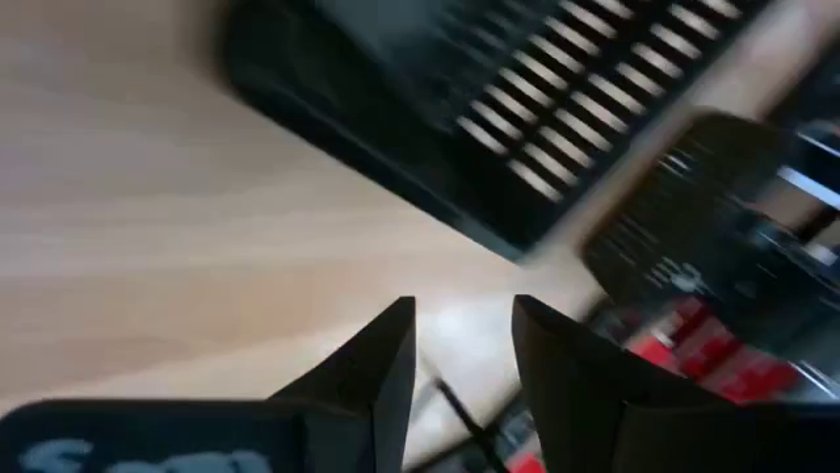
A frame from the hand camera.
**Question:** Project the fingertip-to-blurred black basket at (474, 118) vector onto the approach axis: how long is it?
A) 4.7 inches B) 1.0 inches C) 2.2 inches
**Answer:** C

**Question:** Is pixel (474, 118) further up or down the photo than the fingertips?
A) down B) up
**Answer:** B

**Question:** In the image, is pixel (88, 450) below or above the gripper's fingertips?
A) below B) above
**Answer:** A

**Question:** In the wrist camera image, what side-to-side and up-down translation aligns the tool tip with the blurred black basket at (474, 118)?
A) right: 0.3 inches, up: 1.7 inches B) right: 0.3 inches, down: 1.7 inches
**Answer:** A

